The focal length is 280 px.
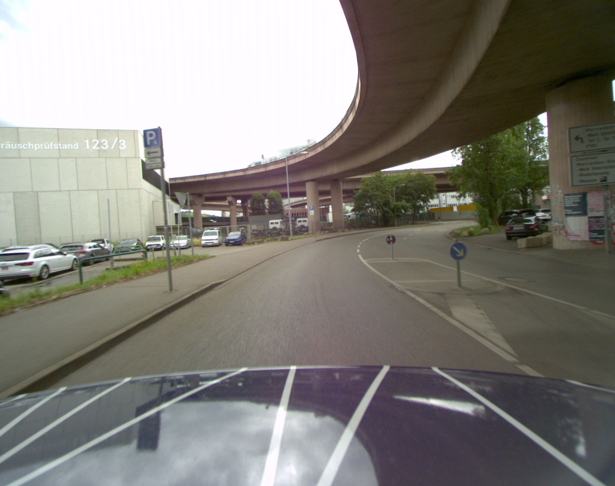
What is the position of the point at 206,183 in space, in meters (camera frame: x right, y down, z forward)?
(-23.66, -13.73, 62.32)

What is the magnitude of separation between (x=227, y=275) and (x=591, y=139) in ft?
45.8

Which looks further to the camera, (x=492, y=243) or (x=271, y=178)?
(x=271, y=178)

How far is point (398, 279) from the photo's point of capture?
8340mm

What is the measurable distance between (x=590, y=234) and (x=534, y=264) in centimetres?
364

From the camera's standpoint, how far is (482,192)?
31538 millimetres

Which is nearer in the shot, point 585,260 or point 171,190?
point 585,260

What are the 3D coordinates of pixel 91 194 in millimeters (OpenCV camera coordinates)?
(-29194, -6483, 35253)

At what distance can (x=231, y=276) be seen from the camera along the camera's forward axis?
29.5 feet

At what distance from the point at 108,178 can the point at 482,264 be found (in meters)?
43.1

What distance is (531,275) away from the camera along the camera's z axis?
338 inches

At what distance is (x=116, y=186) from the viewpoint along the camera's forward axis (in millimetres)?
36115

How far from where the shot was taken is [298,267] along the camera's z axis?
422 inches

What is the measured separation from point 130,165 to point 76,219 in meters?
9.92

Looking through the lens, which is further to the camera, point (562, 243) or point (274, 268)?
point (562, 243)

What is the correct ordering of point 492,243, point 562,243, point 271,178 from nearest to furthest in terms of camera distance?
point 562,243, point 492,243, point 271,178

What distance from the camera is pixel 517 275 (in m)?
8.58

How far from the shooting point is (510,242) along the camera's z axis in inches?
709

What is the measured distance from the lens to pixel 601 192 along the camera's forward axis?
37.5 feet

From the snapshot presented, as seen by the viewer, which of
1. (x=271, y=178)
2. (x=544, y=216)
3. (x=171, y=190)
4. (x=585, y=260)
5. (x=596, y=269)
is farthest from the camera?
(x=171, y=190)

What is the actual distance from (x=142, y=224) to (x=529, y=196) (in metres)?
63.7

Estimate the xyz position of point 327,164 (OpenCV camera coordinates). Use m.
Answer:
(2.77, -11.39, 39.68)

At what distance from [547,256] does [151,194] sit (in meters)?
46.0
